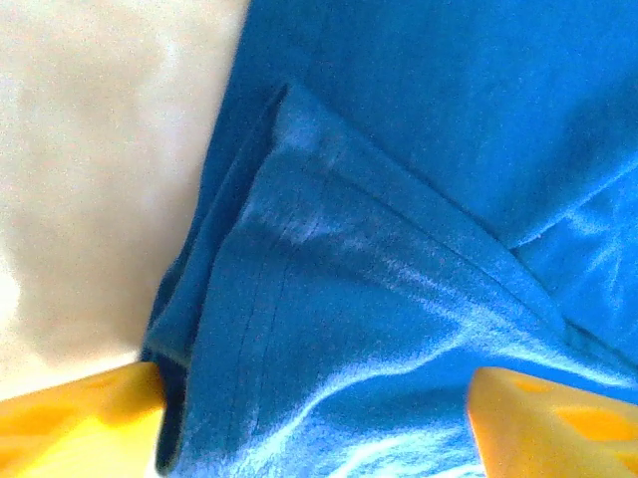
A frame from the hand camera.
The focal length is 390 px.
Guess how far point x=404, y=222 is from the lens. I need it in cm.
Approx. 10.9 cm.

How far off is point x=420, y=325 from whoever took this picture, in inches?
Approx. 4.7 in.

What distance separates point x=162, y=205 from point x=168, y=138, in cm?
Approx. 1.6 cm.

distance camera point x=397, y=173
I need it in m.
Approx. 0.109 m.

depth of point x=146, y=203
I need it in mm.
Approx. 94 mm.

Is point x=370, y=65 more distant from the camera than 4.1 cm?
Yes.

